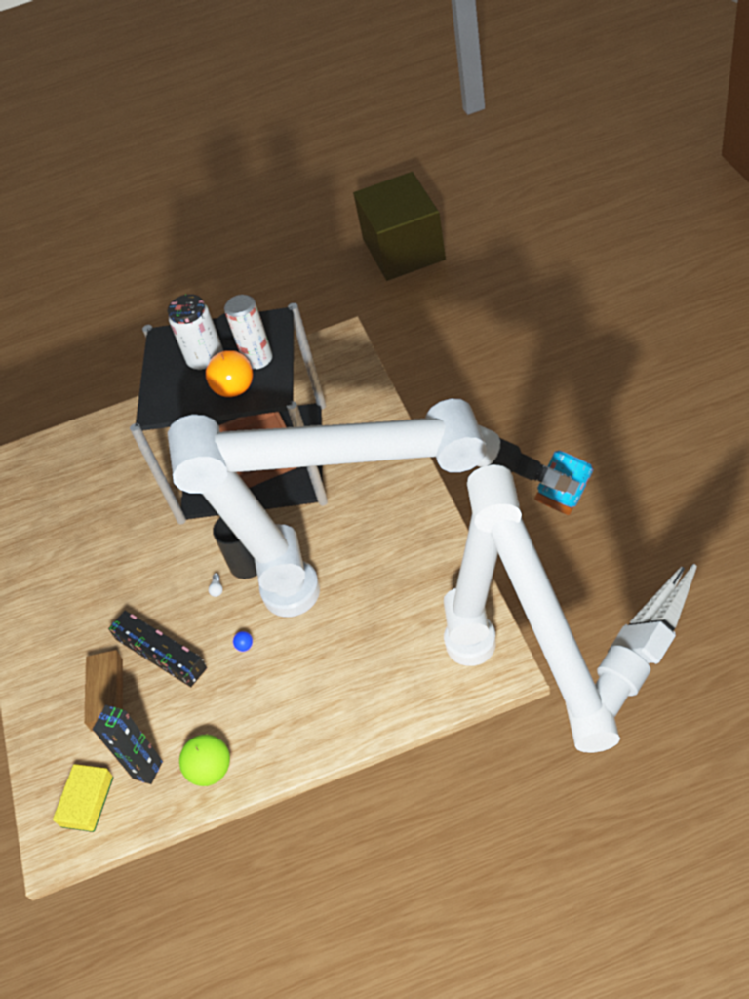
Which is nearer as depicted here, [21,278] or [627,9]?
[21,278]

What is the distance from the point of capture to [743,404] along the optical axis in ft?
10.08

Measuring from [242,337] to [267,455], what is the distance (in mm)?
318

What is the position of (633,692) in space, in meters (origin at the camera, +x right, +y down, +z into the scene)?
(0.386, 0.287, 1.627)

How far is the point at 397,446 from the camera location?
1701mm

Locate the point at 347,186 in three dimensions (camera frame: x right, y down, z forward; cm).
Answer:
(-9.8, -113.8, 397.6)

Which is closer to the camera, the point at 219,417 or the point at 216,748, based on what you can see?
the point at 216,748

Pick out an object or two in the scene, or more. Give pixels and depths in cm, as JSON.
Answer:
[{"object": "box", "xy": [158, 649], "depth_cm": 189.3}]

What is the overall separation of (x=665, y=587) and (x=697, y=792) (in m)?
0.91

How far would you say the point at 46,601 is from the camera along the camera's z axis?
204.7cm

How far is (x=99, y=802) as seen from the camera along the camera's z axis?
1759mm

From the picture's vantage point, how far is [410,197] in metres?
3.55

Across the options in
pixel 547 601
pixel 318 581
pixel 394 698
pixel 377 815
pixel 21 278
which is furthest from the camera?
pixel 21 278

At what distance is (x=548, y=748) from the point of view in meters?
2.55

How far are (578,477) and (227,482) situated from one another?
1.976 ft

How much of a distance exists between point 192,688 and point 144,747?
0.553 ft

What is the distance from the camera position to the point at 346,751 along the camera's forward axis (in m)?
1.76

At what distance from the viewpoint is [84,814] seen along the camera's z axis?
1733 mm
